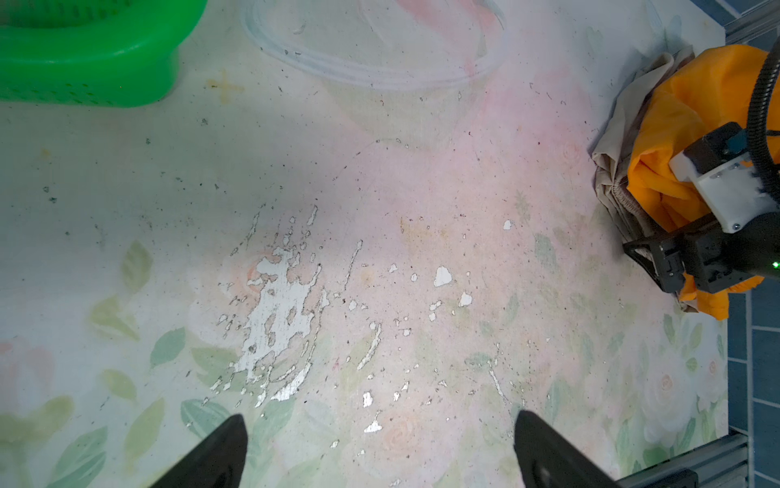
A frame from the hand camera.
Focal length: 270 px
- In gripper-forward terms, how far away is the beige shorts @ [612, 169] from the tips? [millimetres] A rough figure will do. Number only.
= 297
- What's the left-right separation from the fingertips to the green perforated basket @ [84, 46]? [millimetres] A rough figure will do. Number only. Use signs: + is right.
= -104
- Determine if the end effector, advanced 100 millimetres along its pointing direction, would still be short of the green perforated basket @ [84, 46].
= no
- in gripper frame, up/down to the beige shorts @ [612, 169]? [millimetres] A rough figure will do. Number only. Positive means down.
= -34
- Does the robot need to move its hand up or down, as its camera sees things, to point at the green perforated basket @ [84, 46]?
= up
- how far ahead of the gripper tips is the floral table cover @ [274, 304] along its axis
[millimetres] A rough figure will do. Number only.
= 115
- Would a move to the left bring the gripper in line with the floral table cover @ [274, 304]?
= yes
